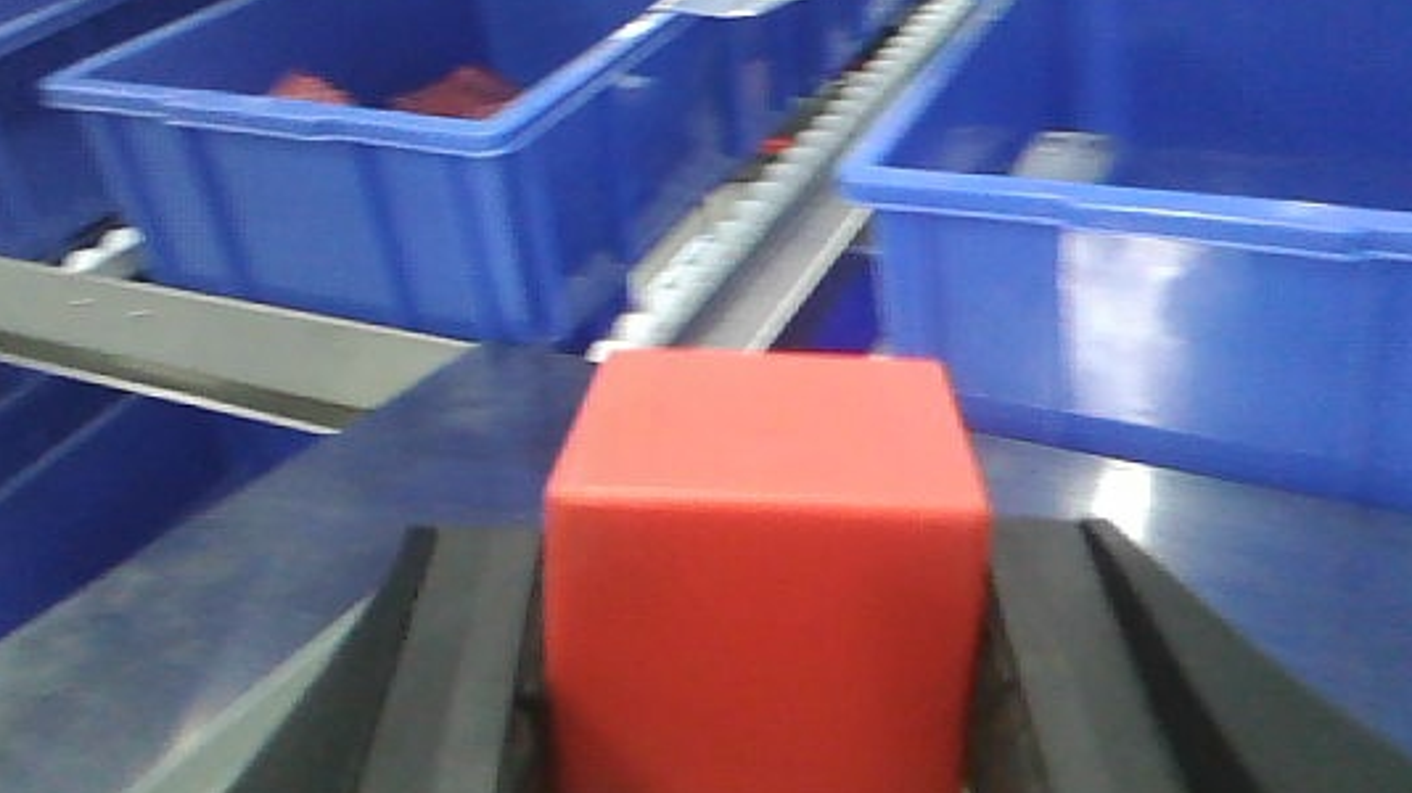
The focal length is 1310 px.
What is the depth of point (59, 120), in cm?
100.1
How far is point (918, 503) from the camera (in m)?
0.099
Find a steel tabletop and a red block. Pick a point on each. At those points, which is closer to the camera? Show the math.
Steel tabletop: pixel (310, 543), depth: about 60.2 cm
Red block: pixel (762, 604), depth: about 10.1 cm
Depths: 10.1 < 60.2
Closer to the camera: red block
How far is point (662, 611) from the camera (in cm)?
10.1
